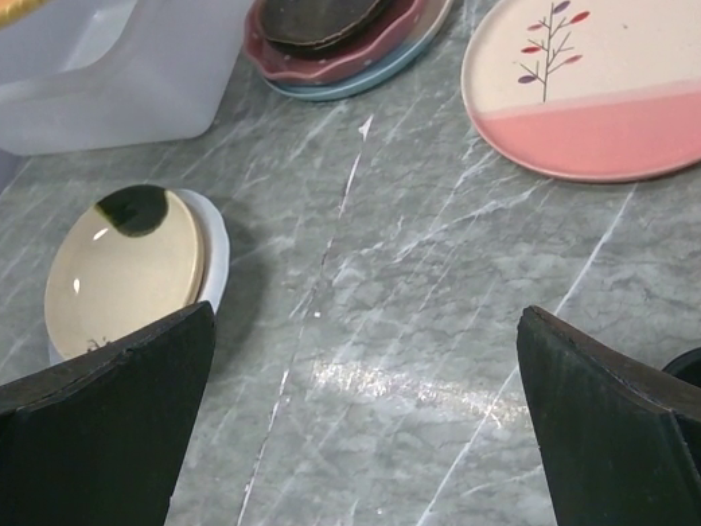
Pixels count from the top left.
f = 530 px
The surface at (20, 358) and the surface at (653, 392): which of them is farther from the lens? -> surface at (20, 358)
Depth to the surface at (244, 84), please. Answer in m. Just the number. -> 0.538
What is the distance between the camera and the surface at (158, 209) (m)? Just the number. -> 0.438
Which object has the greater depth, the surface at (559, 449) or the surface at (30, 246)? -> surface at (30, 246)
Along the viewing direction, how far away is the surface at (117, 351) (m)? Just the number. -> 0.107
How far do you reckon the surface at (653, 392) is from the surface at (244, 84) (m)? Just the number. -> 0.522
What is the true 3D distance from the surface at (559, 449) to the surface at (158, 209) (m)? Just the number. -> 0.393
